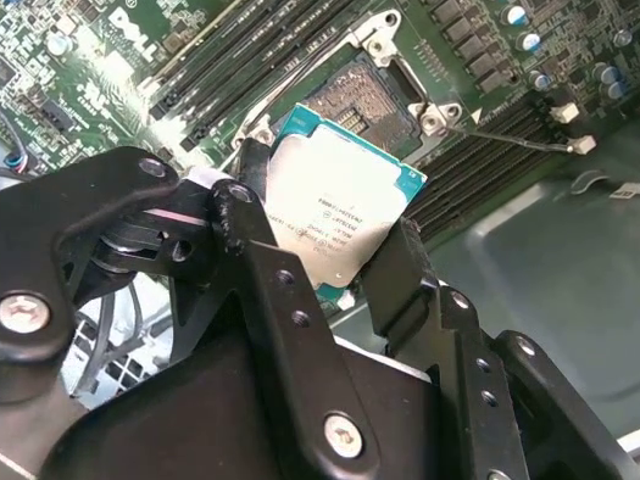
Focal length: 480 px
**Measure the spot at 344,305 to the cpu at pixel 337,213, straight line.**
14.4 cm

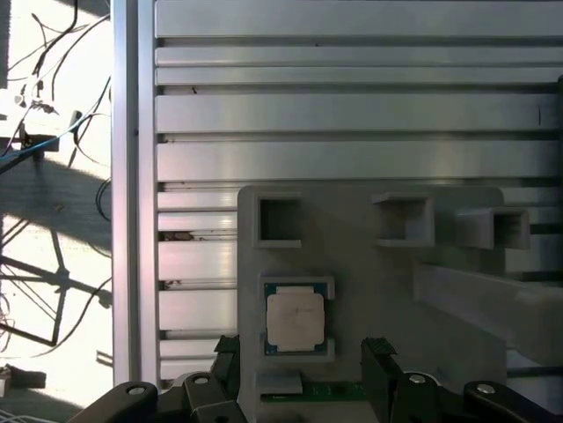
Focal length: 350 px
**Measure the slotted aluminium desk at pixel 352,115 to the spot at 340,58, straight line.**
4.8 cm

